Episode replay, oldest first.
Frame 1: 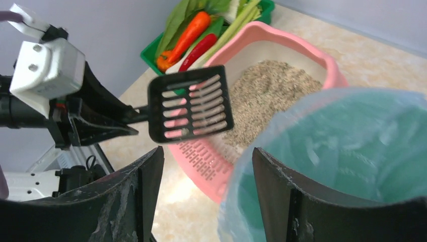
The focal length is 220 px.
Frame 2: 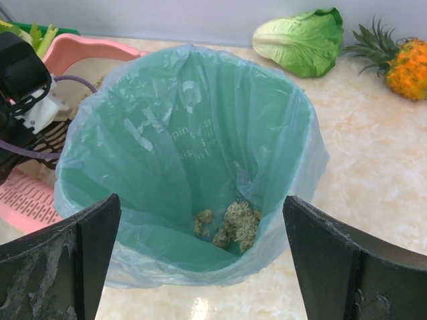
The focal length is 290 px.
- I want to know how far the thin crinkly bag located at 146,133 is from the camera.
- 13.9 in
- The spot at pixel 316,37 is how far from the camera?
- 21.7 in
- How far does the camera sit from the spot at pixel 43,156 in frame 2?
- 17.1 in
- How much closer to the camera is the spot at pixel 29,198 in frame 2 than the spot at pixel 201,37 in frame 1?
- 6.4 in
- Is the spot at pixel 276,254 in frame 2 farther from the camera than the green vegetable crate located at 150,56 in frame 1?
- no
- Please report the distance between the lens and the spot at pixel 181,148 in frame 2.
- 15.4 in
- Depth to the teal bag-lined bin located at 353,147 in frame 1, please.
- 10.1 in
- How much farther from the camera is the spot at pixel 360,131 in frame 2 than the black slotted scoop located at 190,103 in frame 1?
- 8.8 in
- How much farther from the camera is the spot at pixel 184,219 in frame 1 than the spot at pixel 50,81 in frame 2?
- 4.9 in
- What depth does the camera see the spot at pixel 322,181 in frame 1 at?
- 12.4 in
